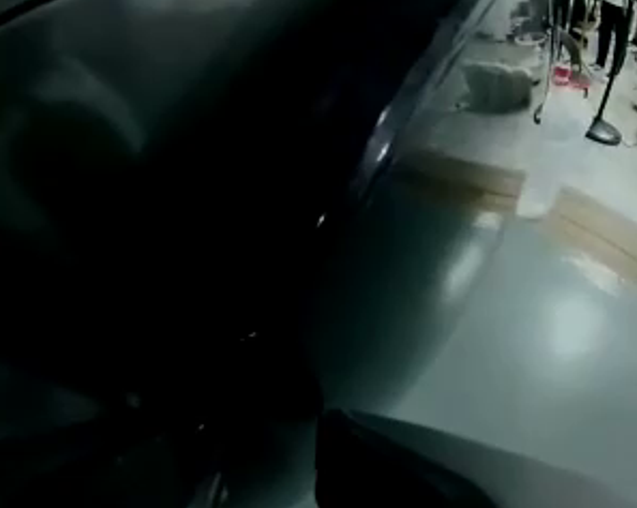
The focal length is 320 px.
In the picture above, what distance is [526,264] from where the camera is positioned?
88.6cm

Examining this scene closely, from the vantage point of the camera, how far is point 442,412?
0.635 m

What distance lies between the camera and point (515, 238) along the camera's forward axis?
0.957 meters

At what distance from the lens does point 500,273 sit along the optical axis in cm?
86.5

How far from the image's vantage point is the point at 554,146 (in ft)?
2.974

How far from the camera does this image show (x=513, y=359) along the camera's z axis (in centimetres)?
70.2

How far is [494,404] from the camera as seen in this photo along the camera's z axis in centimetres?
64.3

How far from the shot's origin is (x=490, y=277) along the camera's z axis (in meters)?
0.855
